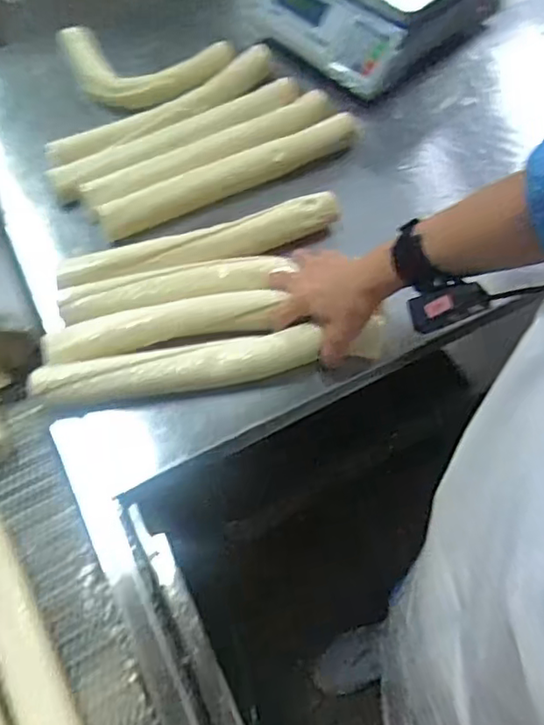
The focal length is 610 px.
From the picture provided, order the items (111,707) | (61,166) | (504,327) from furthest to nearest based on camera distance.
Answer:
1. (61,166)
2. (504,327)
3. (111,707)

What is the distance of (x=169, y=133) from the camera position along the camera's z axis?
861 mm

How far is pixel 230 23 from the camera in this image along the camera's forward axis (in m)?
0.99

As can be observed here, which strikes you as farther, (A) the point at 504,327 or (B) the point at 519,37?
(B) the point at 519,37

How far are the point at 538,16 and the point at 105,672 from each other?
1.17 metres

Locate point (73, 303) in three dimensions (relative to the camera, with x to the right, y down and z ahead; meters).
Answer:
(-0.340, -0.102, 1.040)

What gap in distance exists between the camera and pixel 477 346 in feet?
2.17

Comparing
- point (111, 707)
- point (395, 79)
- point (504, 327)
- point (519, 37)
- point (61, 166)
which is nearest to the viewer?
point (111, 707)

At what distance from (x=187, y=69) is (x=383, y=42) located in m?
0.30

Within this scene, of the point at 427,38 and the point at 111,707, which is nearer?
the point at 111,707

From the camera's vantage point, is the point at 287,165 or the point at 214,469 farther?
the point at 287,165

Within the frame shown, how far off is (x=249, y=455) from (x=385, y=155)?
1.593ft

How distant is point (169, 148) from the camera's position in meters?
0.85

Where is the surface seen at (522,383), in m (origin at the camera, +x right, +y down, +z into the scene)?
(0.122, 0.010, 0.301)

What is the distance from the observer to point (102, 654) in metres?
0.61

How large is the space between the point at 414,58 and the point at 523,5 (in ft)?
0.97

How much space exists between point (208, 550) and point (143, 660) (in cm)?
11.9

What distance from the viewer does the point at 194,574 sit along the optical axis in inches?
26.39

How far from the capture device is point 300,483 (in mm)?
714

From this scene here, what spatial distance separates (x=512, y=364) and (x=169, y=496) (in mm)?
454

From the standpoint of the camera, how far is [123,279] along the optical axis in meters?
1.14

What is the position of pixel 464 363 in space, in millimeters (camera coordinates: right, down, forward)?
(210, 0, 673)

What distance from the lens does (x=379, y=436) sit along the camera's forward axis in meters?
0.71
